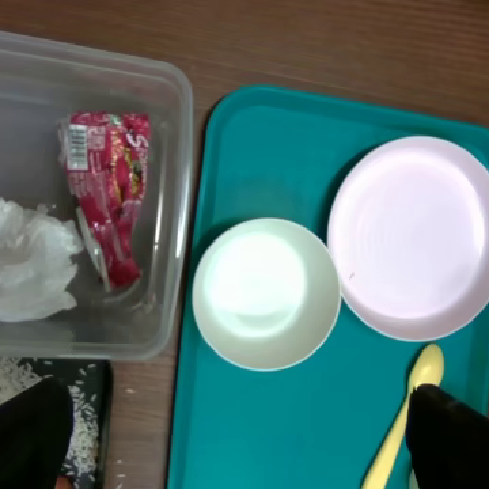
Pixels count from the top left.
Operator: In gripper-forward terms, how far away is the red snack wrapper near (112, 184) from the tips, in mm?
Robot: 261 millimetres
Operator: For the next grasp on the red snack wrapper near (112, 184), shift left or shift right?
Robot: Left
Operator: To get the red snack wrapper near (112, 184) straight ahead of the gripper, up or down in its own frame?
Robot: Down
